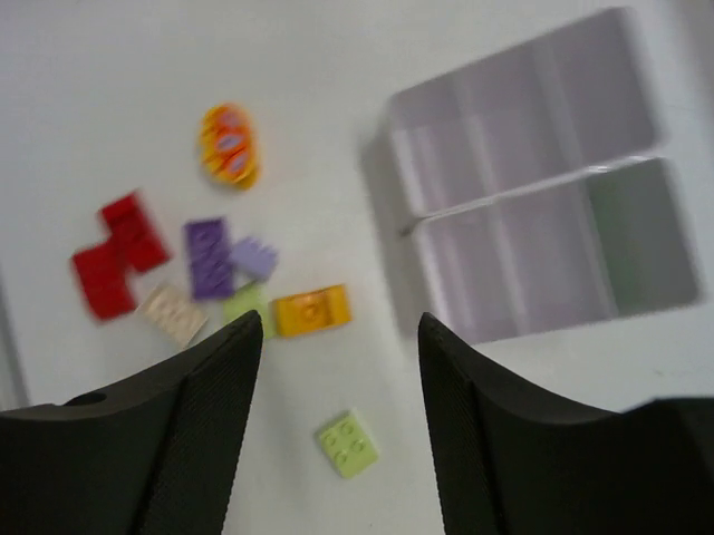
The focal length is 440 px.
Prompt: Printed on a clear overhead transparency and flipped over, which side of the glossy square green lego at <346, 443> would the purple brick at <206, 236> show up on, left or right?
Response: right

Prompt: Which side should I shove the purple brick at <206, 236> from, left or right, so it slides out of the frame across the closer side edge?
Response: right

